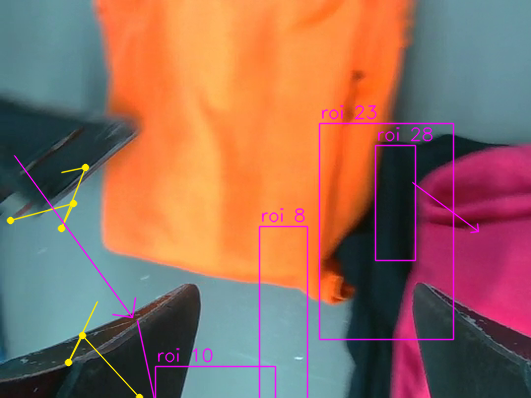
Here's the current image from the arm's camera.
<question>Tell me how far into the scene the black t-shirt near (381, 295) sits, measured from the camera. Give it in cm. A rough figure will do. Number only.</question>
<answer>22</answer>
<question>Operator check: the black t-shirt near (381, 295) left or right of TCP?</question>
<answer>right</answer>
